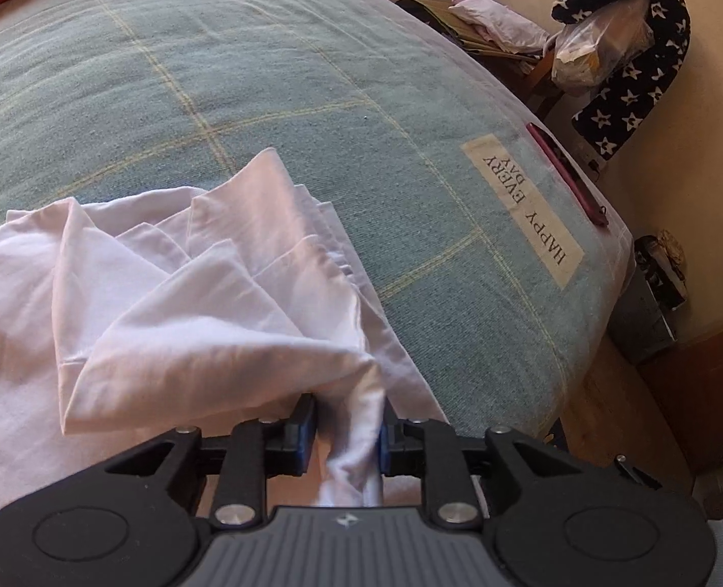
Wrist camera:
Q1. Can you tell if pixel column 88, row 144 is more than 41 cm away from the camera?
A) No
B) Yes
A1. A

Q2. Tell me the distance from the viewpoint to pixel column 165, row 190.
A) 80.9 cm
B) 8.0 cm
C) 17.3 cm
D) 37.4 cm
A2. C

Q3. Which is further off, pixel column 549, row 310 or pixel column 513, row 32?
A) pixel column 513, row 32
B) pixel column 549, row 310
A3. A

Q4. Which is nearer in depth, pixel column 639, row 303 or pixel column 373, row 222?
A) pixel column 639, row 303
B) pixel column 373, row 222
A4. B

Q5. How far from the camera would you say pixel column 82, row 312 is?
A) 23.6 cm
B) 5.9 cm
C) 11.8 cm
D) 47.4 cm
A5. C

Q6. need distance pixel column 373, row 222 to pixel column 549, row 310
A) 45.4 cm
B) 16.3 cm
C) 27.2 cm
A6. B

